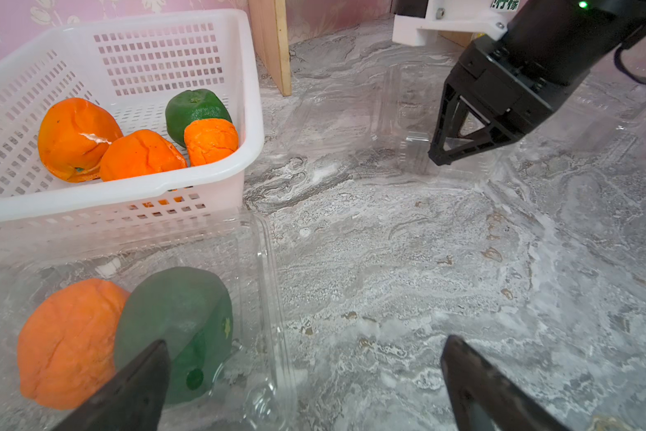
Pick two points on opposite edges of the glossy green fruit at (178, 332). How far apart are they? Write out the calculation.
True size: about 6.6 cm
Edges: (126, 303), (226, 358)
Size in the image = sqrt((226 - 126)^2 + (358 - 303)^2) = 114 px
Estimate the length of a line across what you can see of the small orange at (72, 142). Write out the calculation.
True size: about 7.9 cm
Edges: (54, 175), (95, 105)
Size in the image = sqrt((95 - 54)^2 + (175 - 105)^2) = 81 px
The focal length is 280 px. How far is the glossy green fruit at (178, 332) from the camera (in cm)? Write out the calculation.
Depth = focal length * true size / size in the image = 280 * 6.6 / 114 = 16.2 cm
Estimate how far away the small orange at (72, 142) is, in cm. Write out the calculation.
Depth = focal length * true size / size in the image = 280 * 7.9 / 81 = 27.3 cm
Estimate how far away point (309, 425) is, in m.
0.170
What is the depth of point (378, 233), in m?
0.263
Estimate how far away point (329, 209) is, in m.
0.285
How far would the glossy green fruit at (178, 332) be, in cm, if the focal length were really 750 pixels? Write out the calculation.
Depth = focal length * true size / size in the image = 750 * 6.6 / 114 = 43.4 cm
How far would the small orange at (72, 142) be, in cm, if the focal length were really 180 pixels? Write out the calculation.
Depth = focal length * true size / size in the image = 180 * 7.9 / 81 = 17.6 cm
